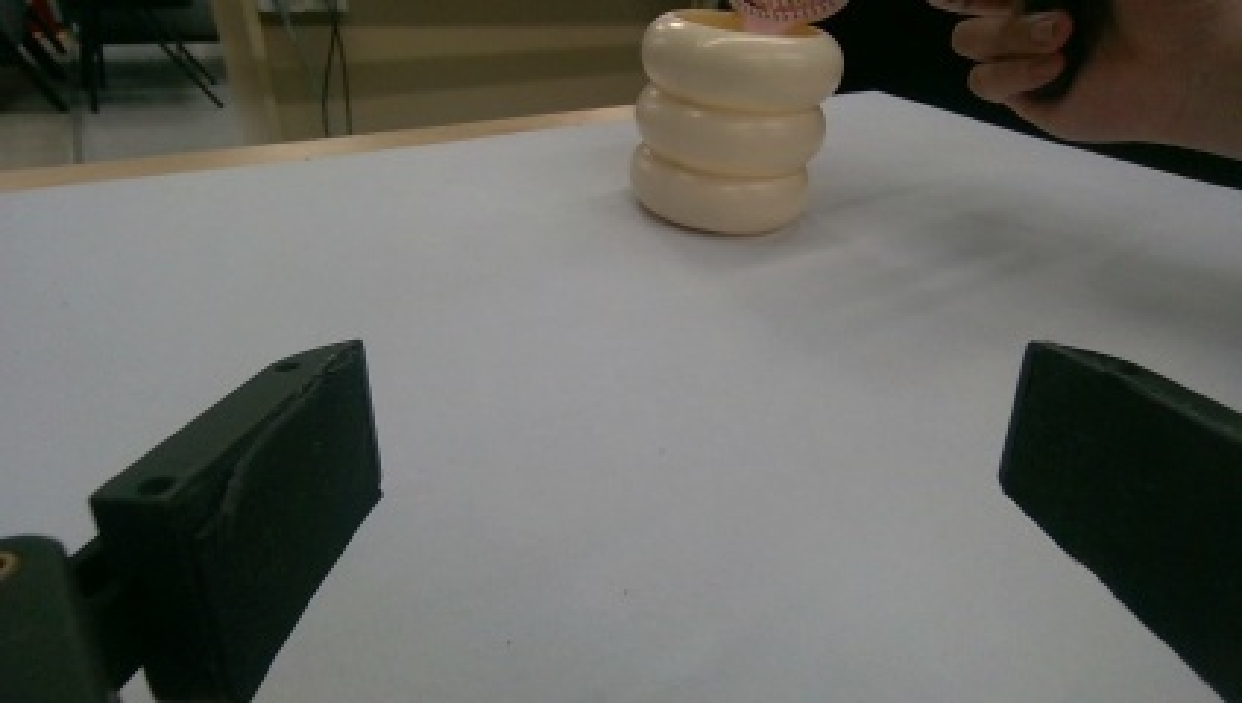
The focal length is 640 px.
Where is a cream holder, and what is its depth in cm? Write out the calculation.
Position in the image: (727, 109)
Opposite edges: (636, 106), (821, 141)
Size in the image = sqrt((821 - 636)^2 + (141 - 106)^2) = 188 px
Actual size: about 9.6 cm
Depth = focal length * actual size / size in the image = 640 * 9.6 / 188 = 32.7 cm
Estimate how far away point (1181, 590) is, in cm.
6.8
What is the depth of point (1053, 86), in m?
0.312
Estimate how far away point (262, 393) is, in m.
0.074
